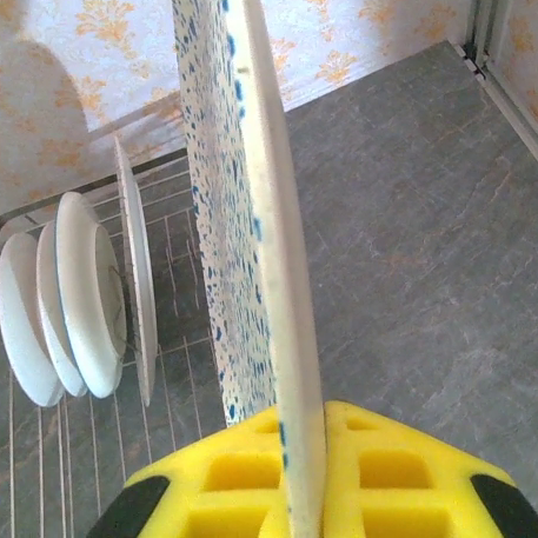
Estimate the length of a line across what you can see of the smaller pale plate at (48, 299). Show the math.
Actual size ~ 15.1 cm
Opposite edges: (40, 234), (71, 394)
Size in the image = sqrt((71 - 40)**2 + (394 - 234)**2) = 163 px
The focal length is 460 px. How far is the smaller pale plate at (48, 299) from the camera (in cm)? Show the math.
Depth = focal length * actual size / size in the image = 460 * 15.1 / 163 = 42.6 cm
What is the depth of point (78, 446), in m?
0.520
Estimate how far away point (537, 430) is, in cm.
44.1
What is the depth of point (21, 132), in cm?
51.4
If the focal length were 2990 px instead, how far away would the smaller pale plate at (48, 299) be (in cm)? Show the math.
Depth = focal length * actual size / size in the image = 2990 * 15.1 / 163 = 277.0 cm
